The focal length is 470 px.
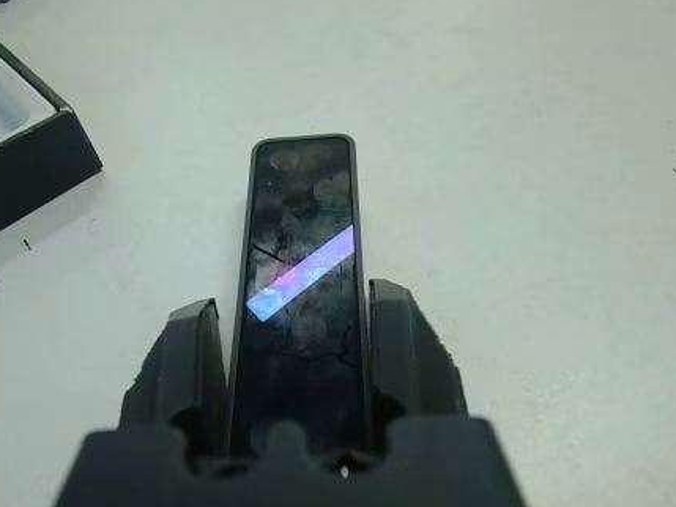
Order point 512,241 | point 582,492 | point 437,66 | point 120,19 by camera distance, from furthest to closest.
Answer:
point 120,19 → point 437,66 → point 512,241 → point 582,492

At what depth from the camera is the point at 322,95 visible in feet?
0.488

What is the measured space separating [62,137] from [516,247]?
115mm

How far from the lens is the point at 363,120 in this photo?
0.141m

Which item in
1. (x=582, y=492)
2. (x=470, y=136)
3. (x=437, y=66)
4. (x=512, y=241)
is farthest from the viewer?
(x=437, y=66)

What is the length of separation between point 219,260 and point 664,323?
9.5cm

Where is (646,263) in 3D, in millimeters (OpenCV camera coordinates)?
(66, 3, 107)

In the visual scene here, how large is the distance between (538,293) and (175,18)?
161 mm

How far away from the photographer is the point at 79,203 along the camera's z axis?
0.401ft

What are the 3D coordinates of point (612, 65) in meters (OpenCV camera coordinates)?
(0.081, -0.055, 0.154)

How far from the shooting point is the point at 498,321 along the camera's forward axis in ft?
0.323

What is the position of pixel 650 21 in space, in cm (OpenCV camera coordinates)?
(10.0, -7.4, 16.9)

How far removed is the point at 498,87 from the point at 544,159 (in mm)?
32

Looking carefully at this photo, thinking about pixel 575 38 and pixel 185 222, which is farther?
pixel 575 38

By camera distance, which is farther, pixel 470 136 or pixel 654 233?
pixel 470 136

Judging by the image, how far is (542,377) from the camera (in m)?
0.090

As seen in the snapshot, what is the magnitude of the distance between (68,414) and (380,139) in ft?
0.339

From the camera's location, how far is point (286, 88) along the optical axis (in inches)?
5.97

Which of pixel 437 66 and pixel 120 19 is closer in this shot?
pixel 437 66

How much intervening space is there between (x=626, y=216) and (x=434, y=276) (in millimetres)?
48

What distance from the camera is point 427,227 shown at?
0.115 meters

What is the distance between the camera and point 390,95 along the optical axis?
14.8 centimetres

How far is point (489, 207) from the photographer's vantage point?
11.8 cm
